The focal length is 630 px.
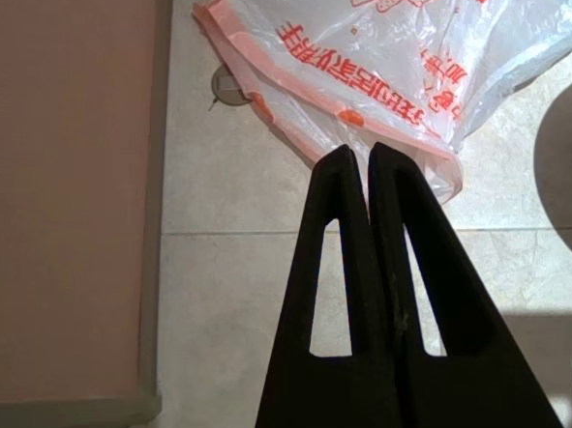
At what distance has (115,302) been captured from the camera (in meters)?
0.53

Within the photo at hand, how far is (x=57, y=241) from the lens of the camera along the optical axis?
414 mm

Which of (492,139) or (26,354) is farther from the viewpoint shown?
(492,139)

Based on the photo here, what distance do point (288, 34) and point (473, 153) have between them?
0.26 metres

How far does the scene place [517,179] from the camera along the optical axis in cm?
71.0

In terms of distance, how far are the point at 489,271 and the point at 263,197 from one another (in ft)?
0.85

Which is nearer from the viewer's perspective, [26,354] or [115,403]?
[26,354]

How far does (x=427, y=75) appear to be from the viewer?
2.321 ft

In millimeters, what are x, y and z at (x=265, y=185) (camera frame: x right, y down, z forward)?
(-21, -33, 702)

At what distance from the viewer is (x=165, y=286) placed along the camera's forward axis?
0.66 m

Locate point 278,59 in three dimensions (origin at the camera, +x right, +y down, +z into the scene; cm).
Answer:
(-0.8, -18.0, 72.5)

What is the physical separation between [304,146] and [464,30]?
0.23 meters

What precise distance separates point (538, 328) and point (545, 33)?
33.1 centimetres

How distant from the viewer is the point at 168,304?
2.158 feet

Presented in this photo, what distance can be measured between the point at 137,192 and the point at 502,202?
15.66 inches

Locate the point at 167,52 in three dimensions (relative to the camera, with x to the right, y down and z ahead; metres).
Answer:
(-0.137, -0.190, 0.738)

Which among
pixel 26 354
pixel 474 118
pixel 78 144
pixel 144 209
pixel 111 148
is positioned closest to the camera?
pixel 26 354

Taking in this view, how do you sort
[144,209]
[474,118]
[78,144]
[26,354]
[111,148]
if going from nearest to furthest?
[26,354] < [78,144] < [111,148] < [144,209] < [474,118]

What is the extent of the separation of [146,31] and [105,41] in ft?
0.44

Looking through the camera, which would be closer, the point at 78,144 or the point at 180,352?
the point at 78,144

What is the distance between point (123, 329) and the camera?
0.54m

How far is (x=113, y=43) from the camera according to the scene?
0.54 metres

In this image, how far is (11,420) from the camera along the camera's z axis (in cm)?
34.2
